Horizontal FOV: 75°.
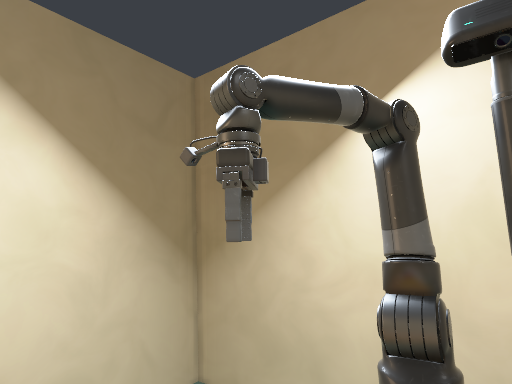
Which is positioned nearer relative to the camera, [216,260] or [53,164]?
[53,164]

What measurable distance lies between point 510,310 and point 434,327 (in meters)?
1.412

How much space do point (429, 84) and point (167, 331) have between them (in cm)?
251.2

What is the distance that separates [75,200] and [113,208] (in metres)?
0.267

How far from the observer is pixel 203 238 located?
9.588ft

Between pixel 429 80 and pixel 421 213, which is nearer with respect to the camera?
pixel 421 213

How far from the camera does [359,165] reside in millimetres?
2130

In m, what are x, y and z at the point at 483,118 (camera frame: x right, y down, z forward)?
(1.191, -0.385, 1.748)

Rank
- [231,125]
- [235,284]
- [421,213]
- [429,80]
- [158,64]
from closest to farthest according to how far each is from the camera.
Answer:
[231,125]
[421,213]
[429,80]
[235,284]
[158,64]

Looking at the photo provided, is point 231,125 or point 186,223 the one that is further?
point 186,223

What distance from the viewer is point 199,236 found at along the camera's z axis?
9.694 feet

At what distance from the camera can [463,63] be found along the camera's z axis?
0.596 metres

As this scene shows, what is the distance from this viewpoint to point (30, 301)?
1.915m

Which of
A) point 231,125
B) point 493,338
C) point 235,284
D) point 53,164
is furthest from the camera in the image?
point 235,284

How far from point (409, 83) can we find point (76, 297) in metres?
2.439

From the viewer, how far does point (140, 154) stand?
8.557 ft

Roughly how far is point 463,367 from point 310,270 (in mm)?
964

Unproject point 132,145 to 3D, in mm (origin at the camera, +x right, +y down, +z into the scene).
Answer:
(-947, -356, 2560)

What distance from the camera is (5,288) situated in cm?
182.9

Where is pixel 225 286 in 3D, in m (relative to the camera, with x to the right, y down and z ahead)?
(-0.249, 0.770, 2.722)

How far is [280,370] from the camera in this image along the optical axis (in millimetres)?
2349

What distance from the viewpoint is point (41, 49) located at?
211.3cm

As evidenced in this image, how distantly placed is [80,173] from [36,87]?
578 millimetres
